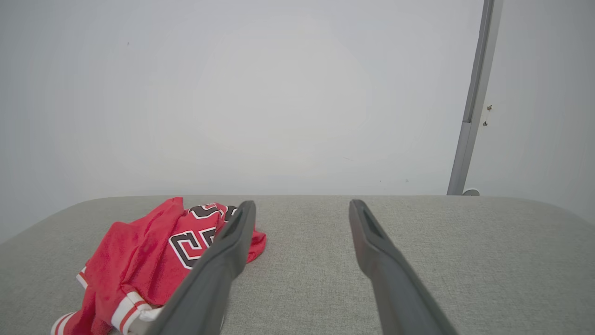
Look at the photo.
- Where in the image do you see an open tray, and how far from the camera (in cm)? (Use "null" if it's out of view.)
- null
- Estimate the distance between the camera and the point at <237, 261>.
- That's 8.5 centimetres.
